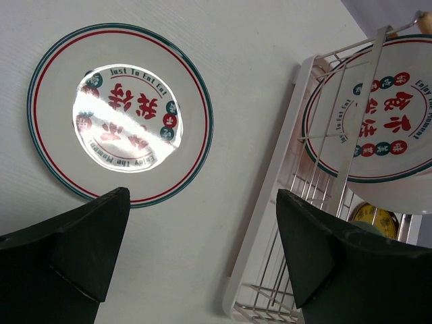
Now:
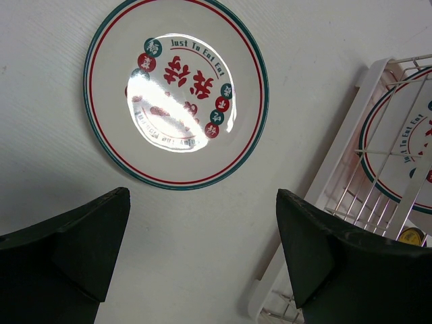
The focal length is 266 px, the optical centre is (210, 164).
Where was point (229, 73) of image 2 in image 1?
[171, 92]
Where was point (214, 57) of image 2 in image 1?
[155, 79]
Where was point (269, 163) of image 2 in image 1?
[225, 167]
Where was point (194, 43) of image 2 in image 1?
[133, 69]
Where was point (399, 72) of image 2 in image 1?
[326, 65]
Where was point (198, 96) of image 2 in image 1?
[145, 117]
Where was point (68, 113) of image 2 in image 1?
[18, 152]
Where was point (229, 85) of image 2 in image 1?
[172, 102]
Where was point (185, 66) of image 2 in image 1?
[128, 91]
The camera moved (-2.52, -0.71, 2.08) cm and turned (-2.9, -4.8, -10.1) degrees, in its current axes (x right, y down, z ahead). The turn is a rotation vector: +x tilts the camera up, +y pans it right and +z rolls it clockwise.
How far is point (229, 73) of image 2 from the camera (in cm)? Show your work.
In image 1: (171, 92)
Lens distortion: small
Without the rotation = (171, 92) rotated by (2.9, 4.8, 10.1) degrees = (207, 74)
Shift in x = 207 − 229 = -22 px
Pixels from centre = 207 − 210 = -3 px
Depth = (focal length × move right − pixels from centre × move ahead) ÷ shift = (266 × (-2.52) − (-3) × 2.08) ÷ (-22) = (-670.32 − (-6.24)) ÷ (-22) = -664.08 ÷ (-22) = 30.2 cm
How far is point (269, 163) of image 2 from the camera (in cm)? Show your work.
In image 1: (225, 167)
Lens distortion: small
Without the rotation = (225, 167) rotated by (2.9, 4.8, 10.1) degrees = (248, 158)
Shift in x = 248 − 269 = -21 px
Pixels from centre = 248 − 210 = 38 px
Depth = (focal length × move right − pixels from centre × move ahead) ÷ shift = (266 × (-2.52) − 38 × 2.08) ÷ (-21) = (-670.32 − 79.04) ÷ (-21) = -749.36 ÷ (-21) = 35.7 cm
